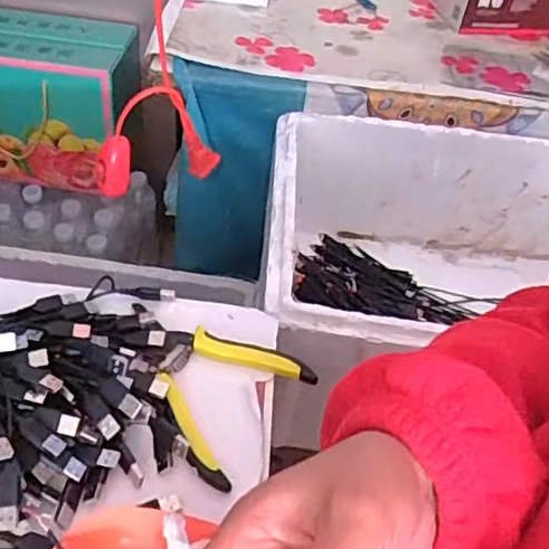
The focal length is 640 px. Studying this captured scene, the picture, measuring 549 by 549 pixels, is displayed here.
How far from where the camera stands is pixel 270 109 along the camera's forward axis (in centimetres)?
81.4

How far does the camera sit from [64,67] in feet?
2.905

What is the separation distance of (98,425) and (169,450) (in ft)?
0.169

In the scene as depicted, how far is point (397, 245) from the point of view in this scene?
3.048 ft

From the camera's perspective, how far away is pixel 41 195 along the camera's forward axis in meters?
1.046

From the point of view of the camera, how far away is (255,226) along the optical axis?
996 mm

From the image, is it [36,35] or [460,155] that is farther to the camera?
[36,35]

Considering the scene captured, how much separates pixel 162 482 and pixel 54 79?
66.3cm

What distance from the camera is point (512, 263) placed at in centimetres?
93.2

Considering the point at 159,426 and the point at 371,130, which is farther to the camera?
the point at 371,130

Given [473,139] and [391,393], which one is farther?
[473,139]

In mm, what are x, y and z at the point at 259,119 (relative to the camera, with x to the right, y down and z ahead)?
(-19, -204, 832)

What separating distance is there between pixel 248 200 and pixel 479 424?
2.306 ft

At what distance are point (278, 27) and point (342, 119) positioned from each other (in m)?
0.187

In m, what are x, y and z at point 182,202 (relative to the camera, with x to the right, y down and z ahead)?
(-0.138, -0.107, 0.950)

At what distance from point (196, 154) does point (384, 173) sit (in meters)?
0.356

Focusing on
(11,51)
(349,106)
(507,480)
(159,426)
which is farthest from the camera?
(11,51)

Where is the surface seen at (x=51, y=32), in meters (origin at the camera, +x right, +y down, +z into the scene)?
(-0.345, -0.375, 0.950)

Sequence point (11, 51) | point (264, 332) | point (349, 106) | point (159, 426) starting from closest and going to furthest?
point (159, 426) < point (264, 332) < point (349, 106) < point (11, 51)

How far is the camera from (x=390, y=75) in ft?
2.681

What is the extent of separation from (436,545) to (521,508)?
40mm

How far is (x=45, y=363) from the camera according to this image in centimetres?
44.8

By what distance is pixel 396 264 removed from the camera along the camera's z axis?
3.106 ft
